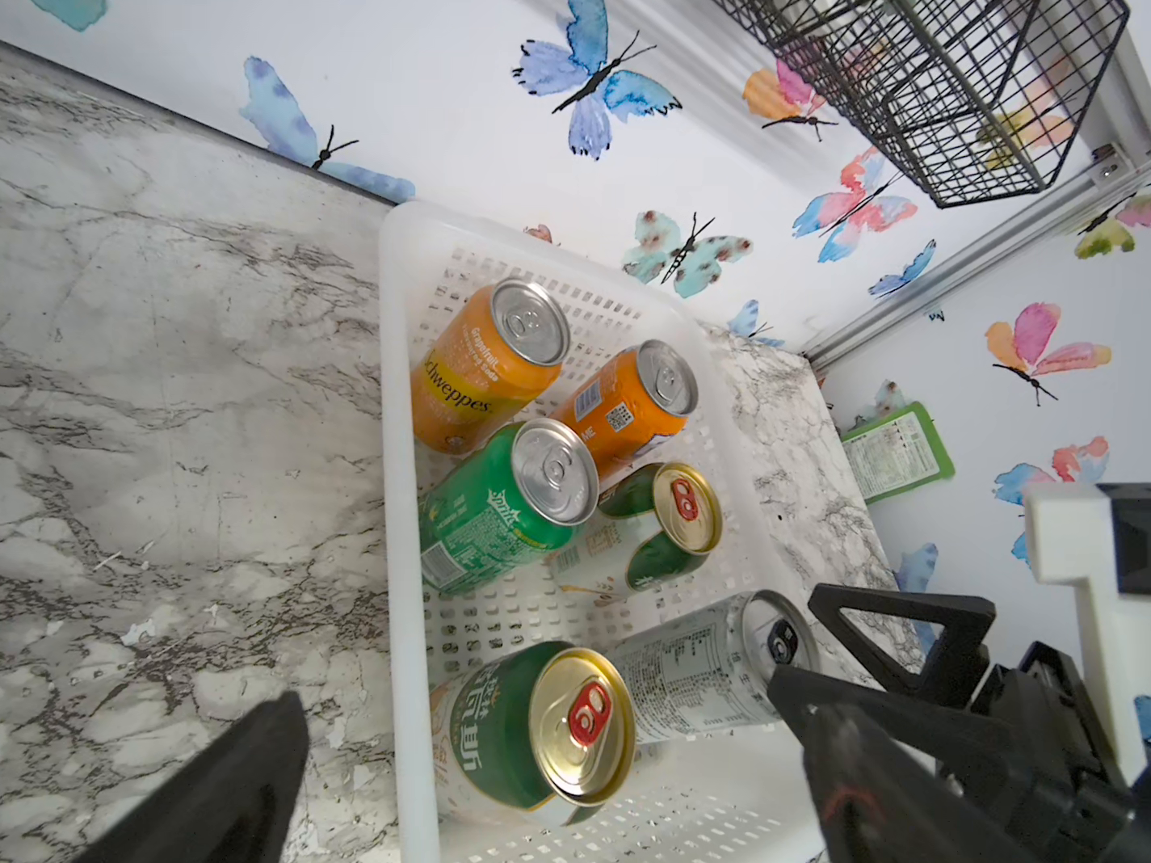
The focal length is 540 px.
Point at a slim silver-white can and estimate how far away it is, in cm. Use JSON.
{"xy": [695, 666], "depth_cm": 26.3}
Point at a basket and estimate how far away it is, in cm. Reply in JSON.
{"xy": [711, 821], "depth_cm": 29.9}
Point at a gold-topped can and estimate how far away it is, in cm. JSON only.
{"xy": [652, 535], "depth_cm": 29.8}
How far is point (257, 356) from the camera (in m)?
0.329
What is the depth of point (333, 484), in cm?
32.4
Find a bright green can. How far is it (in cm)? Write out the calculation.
Location: (506, 507)
Opposite edges: (474, 452), (529, 562)
Span in the image = √((529 - 474)² + (562 - 452)²) = 123 px
Actual span ≈ 5.7 cm
Distance from the camera = focal length · actual span / span in the image = 540 · 5.7 / 123 = 25.0 cm
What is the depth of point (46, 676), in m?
0.222
